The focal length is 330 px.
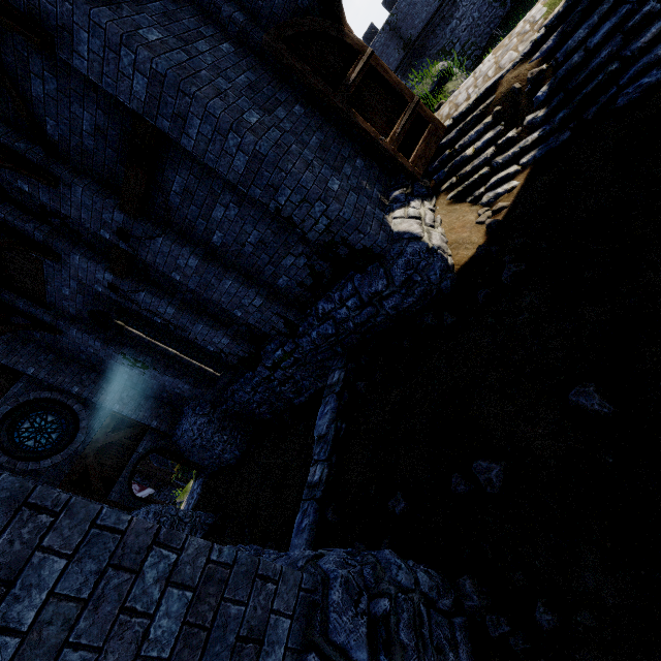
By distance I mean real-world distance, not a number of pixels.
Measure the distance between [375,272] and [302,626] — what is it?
4653 millimetres

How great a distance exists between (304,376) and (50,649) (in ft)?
22.5

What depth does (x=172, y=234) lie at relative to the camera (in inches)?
255

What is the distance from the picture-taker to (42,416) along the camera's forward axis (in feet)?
37.8

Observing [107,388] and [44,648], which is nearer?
[44,648]

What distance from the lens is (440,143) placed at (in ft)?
22.7

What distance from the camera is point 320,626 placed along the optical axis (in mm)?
2363

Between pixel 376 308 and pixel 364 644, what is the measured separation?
4.56 metres

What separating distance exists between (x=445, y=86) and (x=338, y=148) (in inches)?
258

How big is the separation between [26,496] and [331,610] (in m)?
2.11

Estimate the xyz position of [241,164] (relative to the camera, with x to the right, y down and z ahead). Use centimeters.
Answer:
(-131, -244, 486)

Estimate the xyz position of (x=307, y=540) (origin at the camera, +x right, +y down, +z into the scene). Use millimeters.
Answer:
(-343, 3100, 4875)

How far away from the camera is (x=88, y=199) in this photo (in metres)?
6.02

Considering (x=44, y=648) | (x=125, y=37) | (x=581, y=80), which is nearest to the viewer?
(x=44, y=648)

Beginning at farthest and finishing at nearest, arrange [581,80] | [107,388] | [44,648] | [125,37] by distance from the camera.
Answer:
1. [107,388]
2. [581,80]
3. [125,37]
4. [44,648]

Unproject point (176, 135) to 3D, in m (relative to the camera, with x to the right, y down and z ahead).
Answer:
(-2.22, -2.80, 4.75)

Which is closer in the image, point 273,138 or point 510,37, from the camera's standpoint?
point 273,138

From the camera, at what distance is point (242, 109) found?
4695 mm

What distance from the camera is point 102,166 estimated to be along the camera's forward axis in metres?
5.77

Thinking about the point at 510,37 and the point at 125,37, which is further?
the point at 510,37

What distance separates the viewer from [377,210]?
18.6ft

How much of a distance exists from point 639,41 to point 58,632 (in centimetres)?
805

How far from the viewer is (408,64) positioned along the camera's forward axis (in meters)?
27.0
